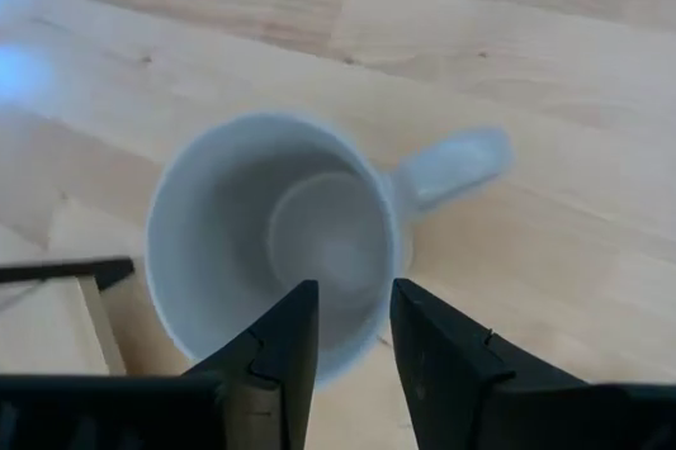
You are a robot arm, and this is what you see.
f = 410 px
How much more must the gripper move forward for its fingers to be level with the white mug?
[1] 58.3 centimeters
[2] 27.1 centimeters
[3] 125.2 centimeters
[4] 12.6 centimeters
4

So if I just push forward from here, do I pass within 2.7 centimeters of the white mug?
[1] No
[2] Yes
1

